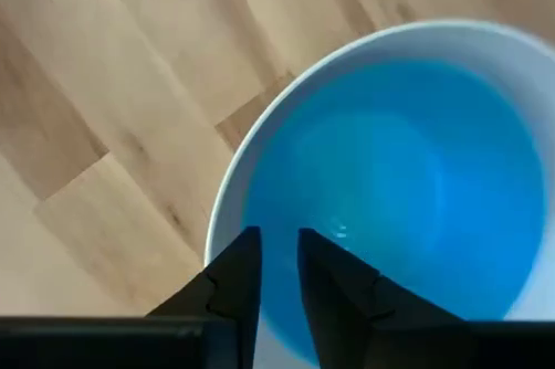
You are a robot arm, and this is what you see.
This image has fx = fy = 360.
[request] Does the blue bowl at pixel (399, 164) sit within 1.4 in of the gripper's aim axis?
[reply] nope
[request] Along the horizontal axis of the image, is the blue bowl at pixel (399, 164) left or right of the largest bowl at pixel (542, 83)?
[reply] left
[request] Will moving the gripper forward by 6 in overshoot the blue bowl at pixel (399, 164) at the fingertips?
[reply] yep
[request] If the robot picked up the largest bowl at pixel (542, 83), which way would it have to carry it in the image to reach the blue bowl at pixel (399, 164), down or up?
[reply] down
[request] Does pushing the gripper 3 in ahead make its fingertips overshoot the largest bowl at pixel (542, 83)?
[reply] yep
